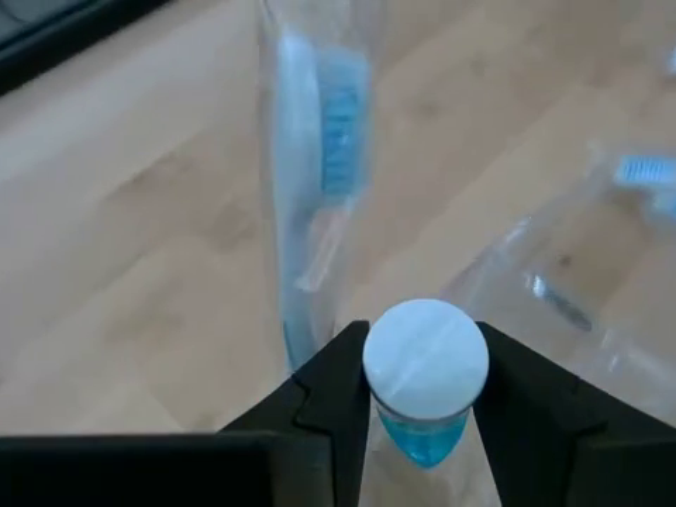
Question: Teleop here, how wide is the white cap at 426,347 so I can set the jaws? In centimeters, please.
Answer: Approximately 2.2 centimeters.

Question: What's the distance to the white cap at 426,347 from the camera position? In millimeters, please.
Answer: Approximately 82 millimeters.

